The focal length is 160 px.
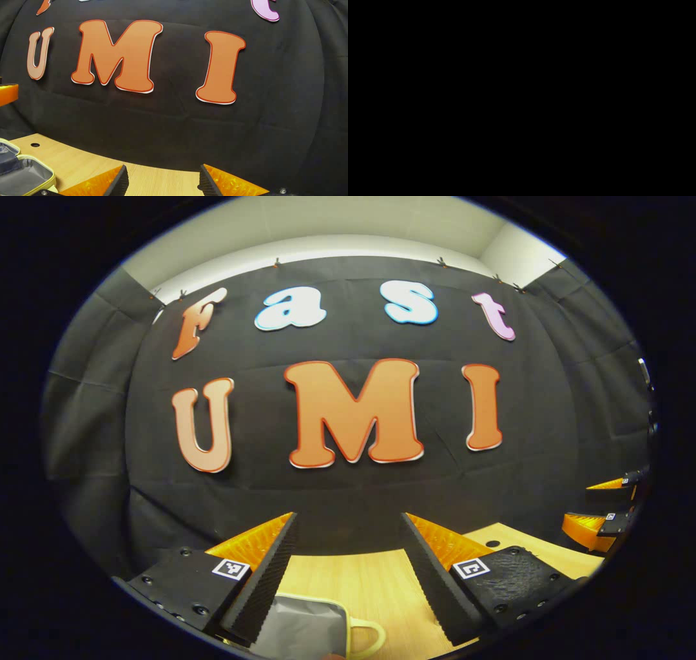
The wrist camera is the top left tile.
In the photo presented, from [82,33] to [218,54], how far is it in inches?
21.93

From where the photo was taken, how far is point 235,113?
0.568 m

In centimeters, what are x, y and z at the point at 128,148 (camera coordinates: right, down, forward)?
(-19.6, 24.9, 61.5)

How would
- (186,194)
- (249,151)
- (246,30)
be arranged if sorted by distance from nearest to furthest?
1. (186,194)
2. (246,30)
3. (249,151)

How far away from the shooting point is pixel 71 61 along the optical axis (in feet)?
1.735

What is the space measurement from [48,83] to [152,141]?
0.577 meters

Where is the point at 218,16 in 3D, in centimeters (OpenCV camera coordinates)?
(18.4, -36.4, 51.1)

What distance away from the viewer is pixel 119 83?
0.546 meters

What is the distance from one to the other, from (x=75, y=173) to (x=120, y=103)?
0.376m

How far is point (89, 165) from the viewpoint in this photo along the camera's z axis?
1.734 feet

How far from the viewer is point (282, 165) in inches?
22.80

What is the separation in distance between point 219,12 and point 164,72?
1.190 ft

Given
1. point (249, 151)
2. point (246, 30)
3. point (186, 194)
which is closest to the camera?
point (186, 194)

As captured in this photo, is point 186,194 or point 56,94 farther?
point 56,94

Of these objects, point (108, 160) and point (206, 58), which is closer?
point (206, 58)

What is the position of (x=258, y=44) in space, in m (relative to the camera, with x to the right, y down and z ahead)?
(0.349, -0.246, 0.523)

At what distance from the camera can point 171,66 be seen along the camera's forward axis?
0.540 meters

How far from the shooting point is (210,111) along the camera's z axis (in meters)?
0.569

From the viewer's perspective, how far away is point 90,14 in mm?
507

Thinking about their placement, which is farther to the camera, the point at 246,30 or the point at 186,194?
the point at 246,30

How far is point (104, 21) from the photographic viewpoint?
0.511m

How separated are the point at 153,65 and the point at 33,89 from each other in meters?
0.661

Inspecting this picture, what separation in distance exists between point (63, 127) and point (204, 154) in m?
0.684
